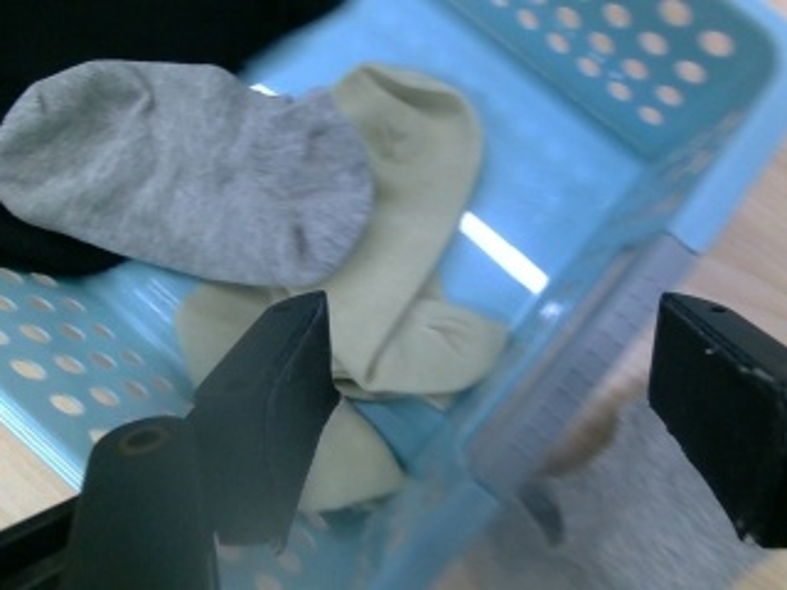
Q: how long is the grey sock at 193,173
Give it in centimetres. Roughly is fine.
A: 14 centimetres.
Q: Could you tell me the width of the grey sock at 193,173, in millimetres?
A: 80 millimetres.
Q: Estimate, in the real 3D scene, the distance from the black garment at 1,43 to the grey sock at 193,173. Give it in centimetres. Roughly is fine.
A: 10 centimetres.
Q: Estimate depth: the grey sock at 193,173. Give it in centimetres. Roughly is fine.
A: 21 centimetres.
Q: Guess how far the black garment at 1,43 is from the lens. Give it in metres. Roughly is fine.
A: 0.22 metres.
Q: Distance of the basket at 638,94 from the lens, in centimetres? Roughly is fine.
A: 20 centimetres.
